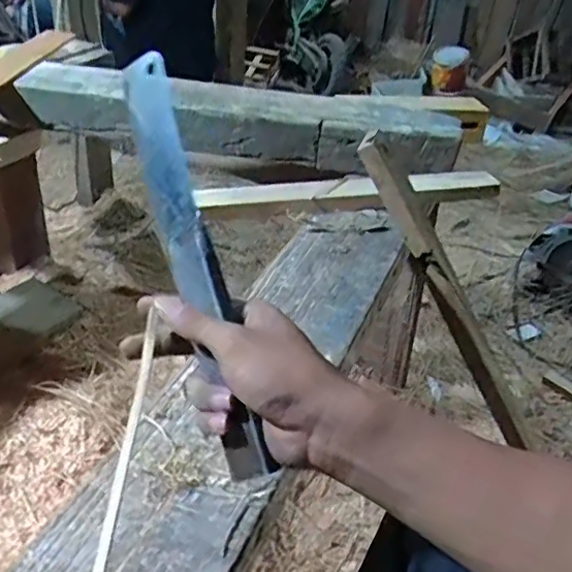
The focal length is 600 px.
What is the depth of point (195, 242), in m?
0.39
